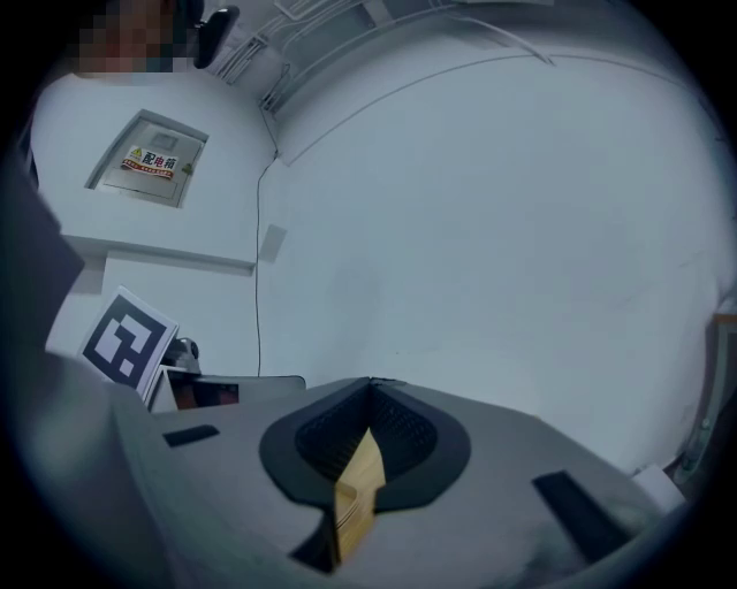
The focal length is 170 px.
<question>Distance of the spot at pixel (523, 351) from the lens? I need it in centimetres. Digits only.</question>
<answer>33.9</answer>
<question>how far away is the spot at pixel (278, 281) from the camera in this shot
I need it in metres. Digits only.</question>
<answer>0.818</answer>
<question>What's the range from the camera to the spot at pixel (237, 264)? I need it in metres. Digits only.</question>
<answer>0.691</answer>
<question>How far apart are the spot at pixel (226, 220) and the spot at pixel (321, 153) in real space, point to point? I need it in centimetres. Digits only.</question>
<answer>57.6</answer>
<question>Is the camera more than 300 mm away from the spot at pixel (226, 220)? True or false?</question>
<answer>True</answer>
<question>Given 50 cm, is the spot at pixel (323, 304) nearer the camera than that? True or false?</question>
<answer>False</answer>
